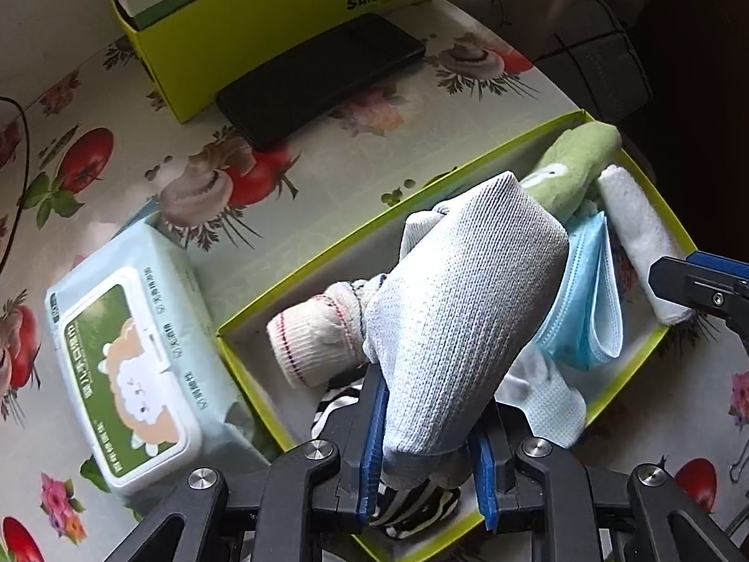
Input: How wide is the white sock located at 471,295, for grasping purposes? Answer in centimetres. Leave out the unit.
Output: 3.7
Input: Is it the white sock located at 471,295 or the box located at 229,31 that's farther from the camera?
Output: box
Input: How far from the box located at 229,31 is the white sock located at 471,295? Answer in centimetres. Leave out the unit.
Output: 26.1
